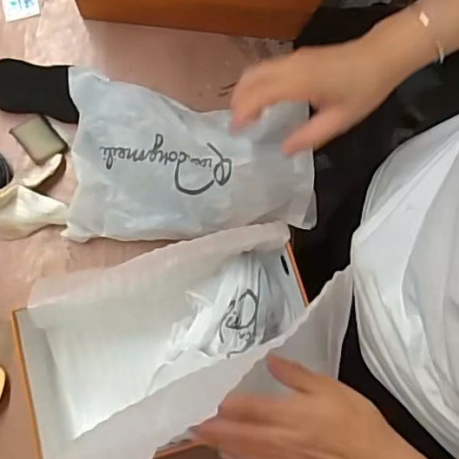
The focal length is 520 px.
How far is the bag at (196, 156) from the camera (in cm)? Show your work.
Edges: (70, 154), (311, 154)
True span: about 25.3 cm
Apparent span = 311 - 70 = 241 px
Depth = focal length * true span / apparent span = 520 * 25.3 / 241 = 54.6 cm
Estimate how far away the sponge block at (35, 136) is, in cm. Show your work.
Edges: (23, 120), (53, 156)
True span: about 5.7 cm
Apparent span = sqrt((53 - 23)^2 + (156 - 120)^2) = 47 px
Depth = focal length * true span / apparent span = 520 * 5.7 / 47 = 63.1 cm
